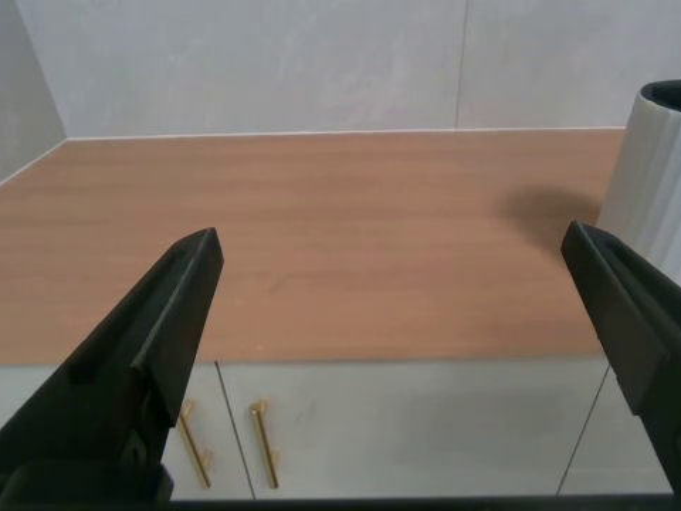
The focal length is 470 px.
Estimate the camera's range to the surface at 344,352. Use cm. About 43 centimeters.
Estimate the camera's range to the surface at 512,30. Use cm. About 82 centimeters.
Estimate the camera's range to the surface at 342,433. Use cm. About 52 centimeters.
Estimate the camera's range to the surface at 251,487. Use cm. About 60 centimeters.
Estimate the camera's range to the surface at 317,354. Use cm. About 43 centimeters.
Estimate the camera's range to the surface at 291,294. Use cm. About 50 centimeters.
